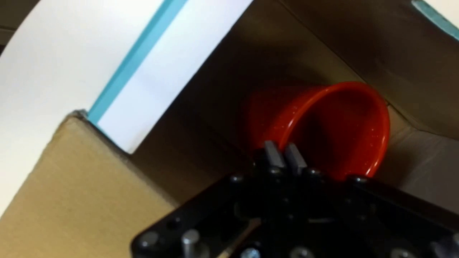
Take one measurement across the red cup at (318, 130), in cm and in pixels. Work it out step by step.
Real size ≈ 10.4 cm
Endpoints: (243, 130), (389, 131)
Size in the image = √((389 - 243)² + (131 - 130)²) = 146 px
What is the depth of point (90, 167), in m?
0.139
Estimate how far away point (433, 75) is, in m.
0.162
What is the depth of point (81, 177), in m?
0.142
